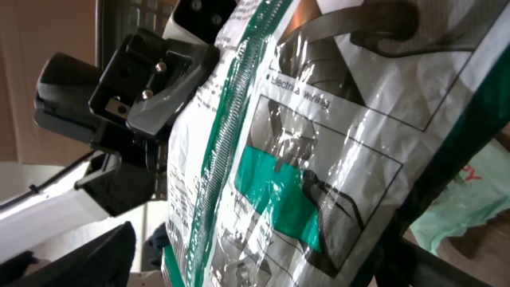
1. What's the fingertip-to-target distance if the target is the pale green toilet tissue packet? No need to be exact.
6 in.
